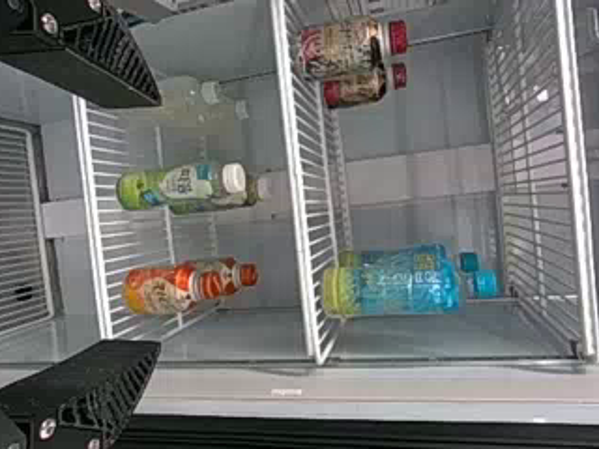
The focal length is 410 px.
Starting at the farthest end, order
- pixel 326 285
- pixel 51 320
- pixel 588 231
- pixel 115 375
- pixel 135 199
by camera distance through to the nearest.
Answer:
pixel 51 320 → pixel 135 199 → pixel 326 285 → pixel 588 231 → pixel 115 375

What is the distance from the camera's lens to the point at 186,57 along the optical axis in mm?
670

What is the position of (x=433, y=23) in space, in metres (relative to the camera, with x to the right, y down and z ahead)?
(0.213, -0.321, 0.638)

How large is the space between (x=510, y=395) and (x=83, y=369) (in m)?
0.376

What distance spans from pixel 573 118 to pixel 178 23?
494 mm

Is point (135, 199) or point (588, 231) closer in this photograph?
point (588, 231)

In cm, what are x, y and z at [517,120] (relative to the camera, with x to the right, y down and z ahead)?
(33.7, -16.1, 61.8)

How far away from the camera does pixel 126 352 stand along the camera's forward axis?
0.154 meters

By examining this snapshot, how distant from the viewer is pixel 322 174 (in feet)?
2.029

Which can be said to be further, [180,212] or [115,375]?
[180,212]

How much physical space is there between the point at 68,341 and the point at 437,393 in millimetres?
663

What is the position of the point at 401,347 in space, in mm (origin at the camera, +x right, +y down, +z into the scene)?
(132, 159, 522)

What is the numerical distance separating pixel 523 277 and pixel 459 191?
0.591 ft

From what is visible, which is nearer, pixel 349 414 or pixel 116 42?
pixel 116 42

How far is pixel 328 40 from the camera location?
1.531 ft

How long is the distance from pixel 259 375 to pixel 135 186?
11.95 inches

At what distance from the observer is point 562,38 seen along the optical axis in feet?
1.228

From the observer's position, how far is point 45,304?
96.2 centimetres

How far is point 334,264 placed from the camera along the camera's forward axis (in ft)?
2.006

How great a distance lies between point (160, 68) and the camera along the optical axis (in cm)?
70.7

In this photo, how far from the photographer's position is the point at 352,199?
0.780m

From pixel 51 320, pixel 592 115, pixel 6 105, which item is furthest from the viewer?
pixel 51 320

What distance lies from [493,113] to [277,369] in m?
0.560
